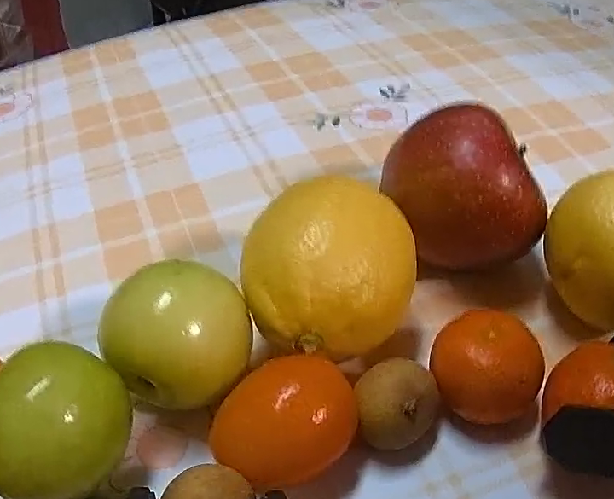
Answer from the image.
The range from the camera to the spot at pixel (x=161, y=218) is 27 centimeters.
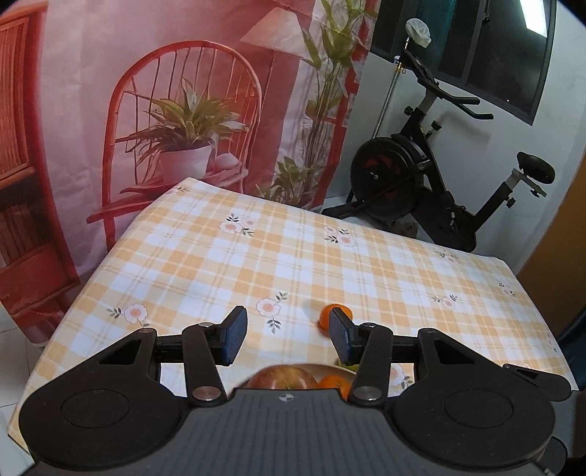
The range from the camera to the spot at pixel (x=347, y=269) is 44 centimeters.
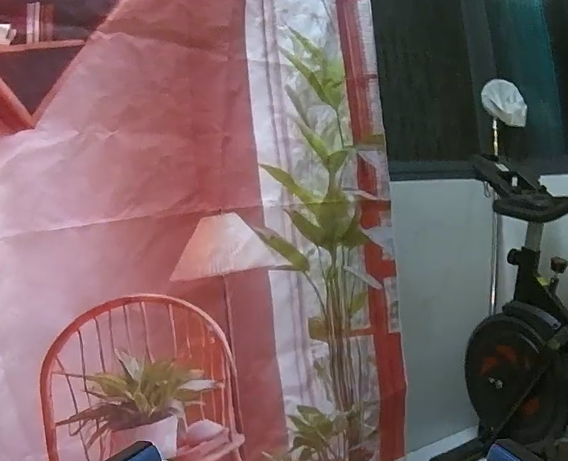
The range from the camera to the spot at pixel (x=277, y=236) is 107 centimeters.
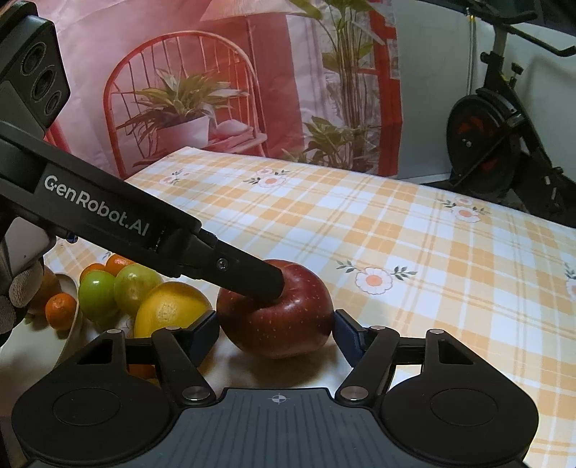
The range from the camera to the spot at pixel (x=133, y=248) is 7 centimeters.
